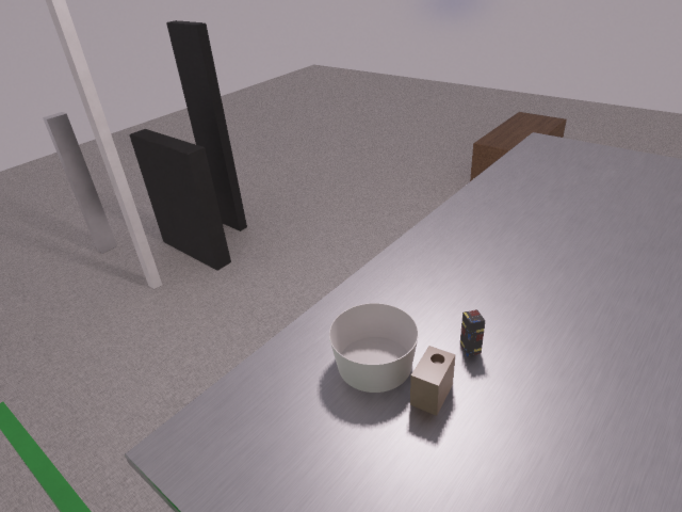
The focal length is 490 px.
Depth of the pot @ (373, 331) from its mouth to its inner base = 81 mm
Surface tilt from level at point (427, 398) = 90°
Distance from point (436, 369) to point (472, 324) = 130 mm
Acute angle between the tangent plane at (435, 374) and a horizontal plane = 0°
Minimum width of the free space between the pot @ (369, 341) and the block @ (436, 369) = 20 mm
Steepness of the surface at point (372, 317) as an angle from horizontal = 83°
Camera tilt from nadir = 56°
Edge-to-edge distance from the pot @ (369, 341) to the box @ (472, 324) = 94 mm
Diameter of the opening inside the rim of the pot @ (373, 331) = 163 mm
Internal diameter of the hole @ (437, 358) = 25 mm
